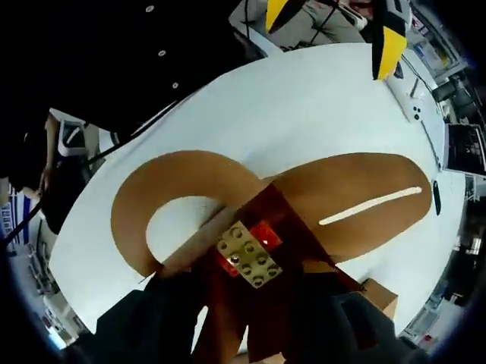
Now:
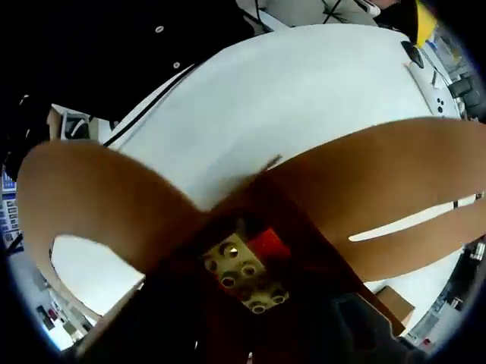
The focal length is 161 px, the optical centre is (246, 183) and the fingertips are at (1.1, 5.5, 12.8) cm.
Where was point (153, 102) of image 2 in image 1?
[156, 119]
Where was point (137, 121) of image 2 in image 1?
[141, 135]
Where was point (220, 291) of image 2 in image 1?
[226, 273]
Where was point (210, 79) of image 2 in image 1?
[209, 101]
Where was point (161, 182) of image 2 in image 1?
[167, 188]
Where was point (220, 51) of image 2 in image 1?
[218, 76]
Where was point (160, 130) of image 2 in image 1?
[164, 144]
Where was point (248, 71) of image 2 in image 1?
[242, 96]
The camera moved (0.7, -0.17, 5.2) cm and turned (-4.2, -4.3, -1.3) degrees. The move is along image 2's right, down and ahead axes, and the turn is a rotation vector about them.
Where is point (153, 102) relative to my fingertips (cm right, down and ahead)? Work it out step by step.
In image 1: (156, 119)
Lens distortion: too large to triangulate
Estimated depth ≈ 14.6 cm
Right of the camera ≈ -10.8 cm
Down from the camera ≈ -9.3 cm
Offset = (right, down, depth) − fingertips = (-10.8, -9.3, 14.6) − (1.1, 5.5, 12.8) = (-11.9, -14.8, 1.8) cm
Between the fingers? no
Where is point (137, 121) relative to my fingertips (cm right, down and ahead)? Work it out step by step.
In image 1: (141, 135)
Lens distortion: too large to triangulate
Estimated depth ≈ 14.8 cm
Right of the camera ≈ -12.9 cm
Down from the camera ≈ -7.3 cm
Offset = (right, down, depth) − fingertips = (-12.9, -7.3, 14.8) − (1.1, 5.5, 12.8) = (-14.0, -12.8, 2.0) cm
Between the fingers? no
